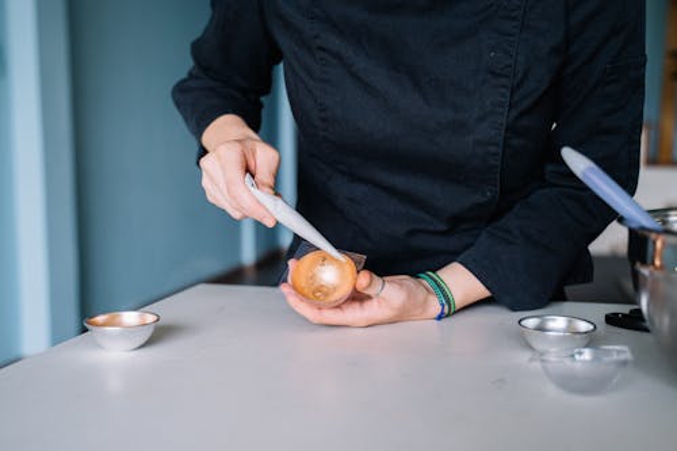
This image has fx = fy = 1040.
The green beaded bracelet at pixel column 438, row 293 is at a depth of 4ft.
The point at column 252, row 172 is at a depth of 4ft.
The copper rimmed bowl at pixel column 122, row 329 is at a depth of 3ft.
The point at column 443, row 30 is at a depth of 4ft.
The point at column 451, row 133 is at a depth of 4ft.
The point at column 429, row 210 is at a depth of 4ft.
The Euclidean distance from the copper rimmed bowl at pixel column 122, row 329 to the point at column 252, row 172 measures 1ft.
